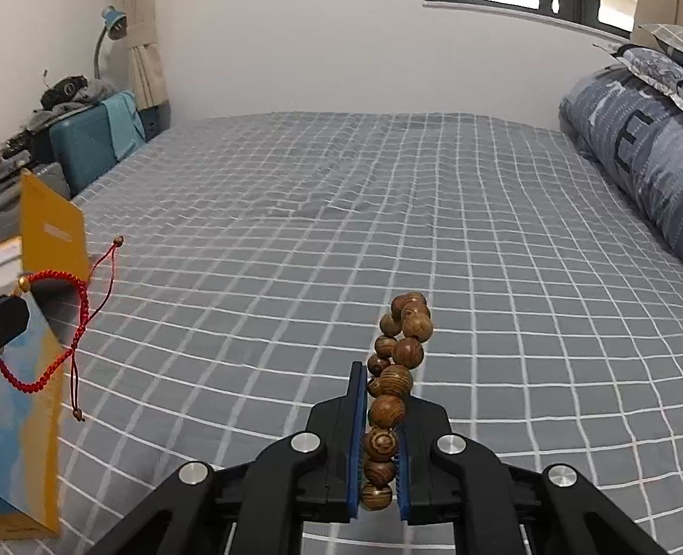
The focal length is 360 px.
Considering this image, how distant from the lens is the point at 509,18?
31.43 inches

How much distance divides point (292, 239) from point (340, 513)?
51.3 cm

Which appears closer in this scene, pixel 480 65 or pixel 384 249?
pixel 384 249

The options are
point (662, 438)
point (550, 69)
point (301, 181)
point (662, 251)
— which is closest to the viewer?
point (662, 438)

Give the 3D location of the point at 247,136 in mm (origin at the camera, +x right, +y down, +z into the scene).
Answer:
(-295, -429, 1018)

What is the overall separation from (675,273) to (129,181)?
51.03 inches

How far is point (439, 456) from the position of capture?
0.234 ft

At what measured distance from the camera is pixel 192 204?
28.29 inches

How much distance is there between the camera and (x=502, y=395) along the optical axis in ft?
0.93

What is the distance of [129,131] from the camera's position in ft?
3.50

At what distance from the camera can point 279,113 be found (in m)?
1.14

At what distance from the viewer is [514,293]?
0.41 m

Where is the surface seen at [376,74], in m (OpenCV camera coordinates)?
(0.096, -0.650, 1.017)

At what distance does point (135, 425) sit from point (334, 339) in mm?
221

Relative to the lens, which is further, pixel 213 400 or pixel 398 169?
pixel 398 169

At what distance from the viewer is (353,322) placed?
384 millimetres

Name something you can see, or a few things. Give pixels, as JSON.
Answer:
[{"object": "wooden bead bracelet", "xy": [398, 354]}]

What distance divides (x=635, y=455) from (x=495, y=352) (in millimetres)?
178
